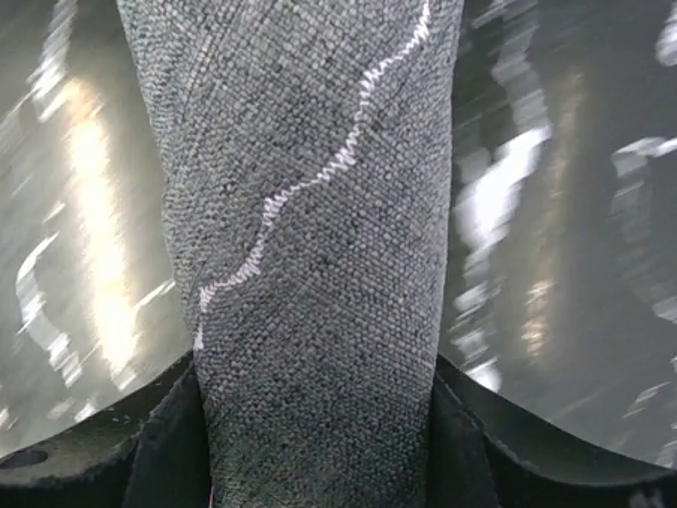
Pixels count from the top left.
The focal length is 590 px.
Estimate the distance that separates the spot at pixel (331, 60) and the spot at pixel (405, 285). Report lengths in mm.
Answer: 38 mm
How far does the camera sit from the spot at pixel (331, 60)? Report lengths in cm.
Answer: 8.3 cm
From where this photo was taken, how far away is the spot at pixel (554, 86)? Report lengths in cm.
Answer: 12.9 cm
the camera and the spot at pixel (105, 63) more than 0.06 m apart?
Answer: Yes
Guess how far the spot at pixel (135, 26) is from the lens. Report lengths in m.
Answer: 0.087 m
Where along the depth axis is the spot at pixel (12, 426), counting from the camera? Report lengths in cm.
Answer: 15.6 cm
